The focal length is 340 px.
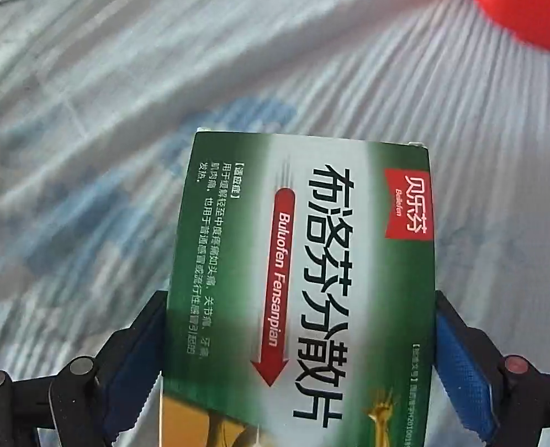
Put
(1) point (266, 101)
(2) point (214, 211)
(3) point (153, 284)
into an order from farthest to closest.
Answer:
1. (1) point (266, 101)
2. (3) point (153, 284)
3. (2) point (214, 211)

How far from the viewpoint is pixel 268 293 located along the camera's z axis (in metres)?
0.096

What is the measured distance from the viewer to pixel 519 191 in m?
0.131

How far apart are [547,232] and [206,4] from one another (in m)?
0.240

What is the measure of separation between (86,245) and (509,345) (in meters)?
0.182

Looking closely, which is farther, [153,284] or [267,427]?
[153,284]

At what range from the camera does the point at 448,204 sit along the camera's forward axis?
0.132 m

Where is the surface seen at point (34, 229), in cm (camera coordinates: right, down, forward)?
(-11.8, 0.5, 13.7)

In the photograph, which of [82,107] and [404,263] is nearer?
[404,263]

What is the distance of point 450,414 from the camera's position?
0.102 meters

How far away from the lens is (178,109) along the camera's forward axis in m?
0.154

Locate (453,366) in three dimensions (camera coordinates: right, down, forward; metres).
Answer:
(0.048, 0.040, 0.079)

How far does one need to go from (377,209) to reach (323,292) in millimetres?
31

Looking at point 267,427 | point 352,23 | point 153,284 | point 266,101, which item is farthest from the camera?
point 352,23

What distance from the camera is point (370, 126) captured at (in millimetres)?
149

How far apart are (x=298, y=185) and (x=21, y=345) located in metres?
0.143

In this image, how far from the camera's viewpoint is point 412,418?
3.23 inches

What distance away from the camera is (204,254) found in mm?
101

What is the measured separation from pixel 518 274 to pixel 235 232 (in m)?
0.119

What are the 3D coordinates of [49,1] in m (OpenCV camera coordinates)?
(-0.226, -0.207, 0.223)

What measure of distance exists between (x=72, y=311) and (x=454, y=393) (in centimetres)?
14.2

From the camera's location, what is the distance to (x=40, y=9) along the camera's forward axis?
0.219 meters

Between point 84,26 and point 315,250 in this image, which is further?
point 84,26
